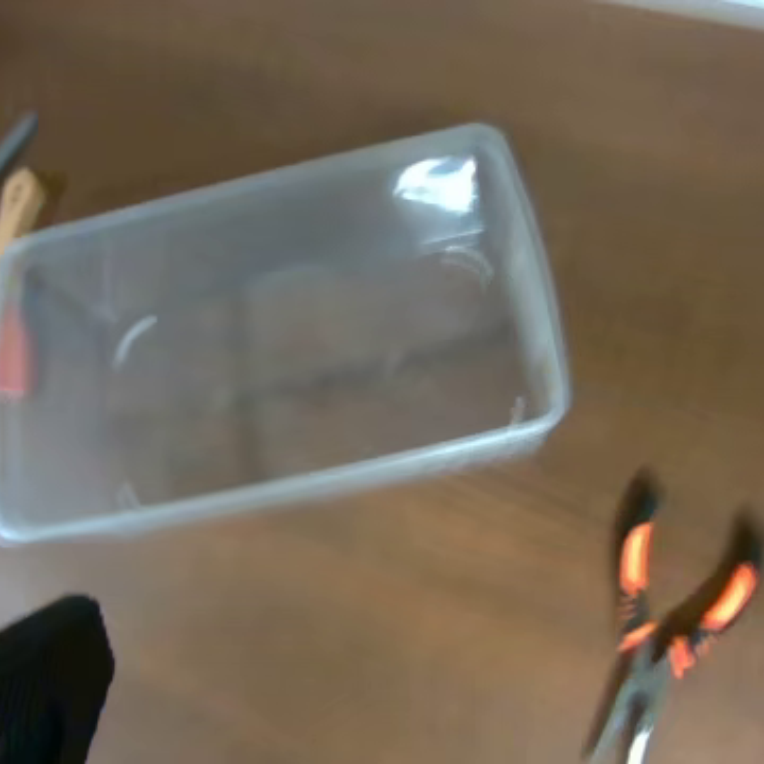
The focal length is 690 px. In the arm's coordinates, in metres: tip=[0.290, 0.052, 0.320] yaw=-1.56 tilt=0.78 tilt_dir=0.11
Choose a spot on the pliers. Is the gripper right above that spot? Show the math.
Pliers: pixel (665, 644)
Where the gripper would land: (499, 629)
Gap right in the image ≈ 0.095 m
Gap up in the image ≈ -0.008 m
Image right, in the arm's axes = (cos(yaw), sin(yaw)) = (cos(-1.56), sin(-1.56)) = (0.011, -1.000)
Image up, in the arm's axes = (-sin(yaw), cos(yaw)) = (1.000, 0.011)
Move = gap right × image right + gap up × image up = 0.095 × (0.011, -1.000) + (-0.008) × (1.000, 0.011) = (-0.007, -0.095) m
Goal = tip + move = (0.290, 0.052) + (-0.007, -0.095) = (0.283, -0.043) m
Length of the move = √((-0.007)² + (-0.095)²) = 0.095 m
Lined up (within 0.02 m)? 0.095 ≥ 0.02, so no
